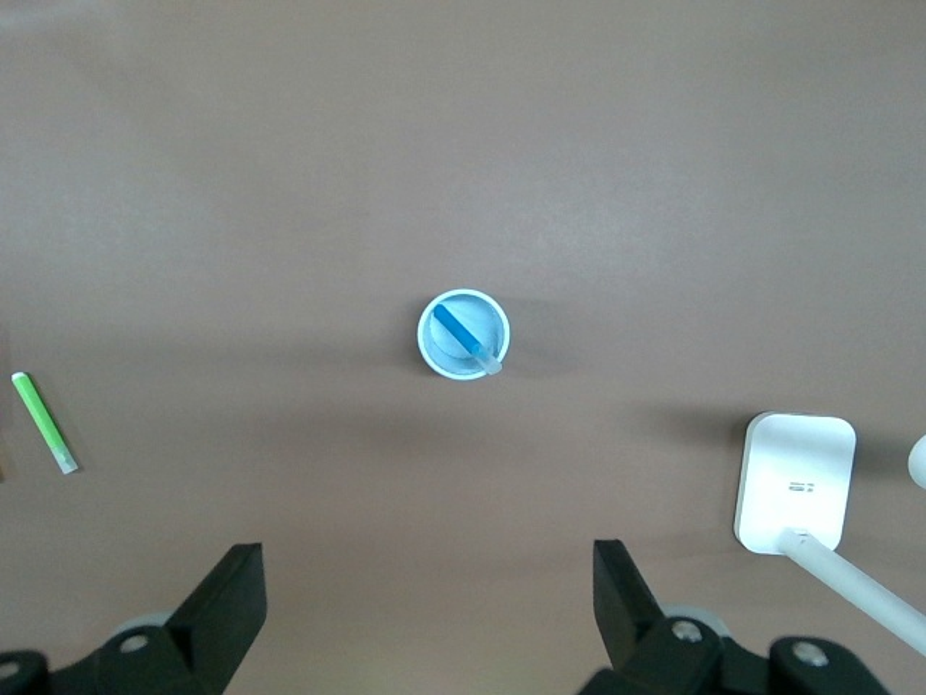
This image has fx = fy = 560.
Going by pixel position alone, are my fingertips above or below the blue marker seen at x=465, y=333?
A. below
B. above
A. below
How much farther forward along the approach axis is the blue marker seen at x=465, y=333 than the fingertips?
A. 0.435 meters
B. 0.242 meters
A. 0.435 meters
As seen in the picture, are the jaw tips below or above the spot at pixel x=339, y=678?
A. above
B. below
A. above
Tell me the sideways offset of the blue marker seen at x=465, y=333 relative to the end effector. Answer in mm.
right by 13 millimeters
